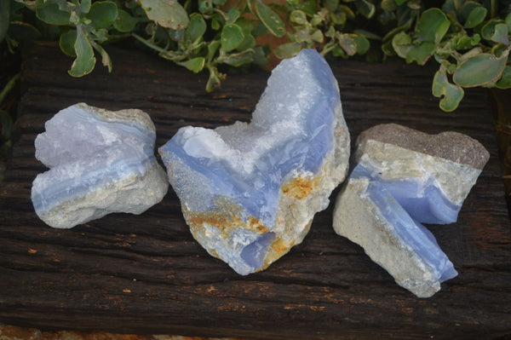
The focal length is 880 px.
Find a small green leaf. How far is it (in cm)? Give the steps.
Position in the image: (480, 70)
Endpoints: (452, 79), (507, 60)
Size in the image = √((507 - 452)² + (79 - 60)²) = 58 px
Real size ≈ 3.2 cm
Depth = focal length · real size / size in the image = 880 · 3.2 / 58 = 48.6 cm
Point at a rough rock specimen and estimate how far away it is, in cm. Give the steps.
Position in the image: (263, 167)
Endpoints: (205, 247), (333, 75)
Size in the image = √((333 - 205)² + (247 - 75)²) = 214 px
Real size ≈ 11.2 cm
Depth = focal length · real size / size in the image = 880 · 11.2 / 214 = 46.1 cm
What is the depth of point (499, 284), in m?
0.491
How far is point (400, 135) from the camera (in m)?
0.483
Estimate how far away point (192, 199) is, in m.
0.458
